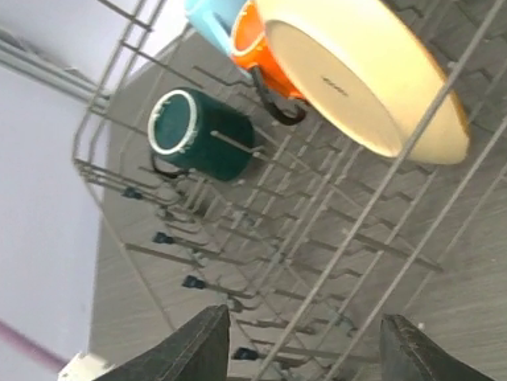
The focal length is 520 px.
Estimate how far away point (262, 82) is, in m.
0.475
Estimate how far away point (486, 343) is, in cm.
40.1
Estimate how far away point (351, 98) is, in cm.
36.3
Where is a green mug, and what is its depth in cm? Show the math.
Location: (197, 132)
Endpoints: (152, 110), (250, 159)
Apparent size = √((250 − 152)² + (159 − 110)²) = 110 px
Physical size ≈ 11.5 cm
Depth = focal length × physical size ÷ apparent size = 520 × 11.5 ÷ 110 = 54.4 cm
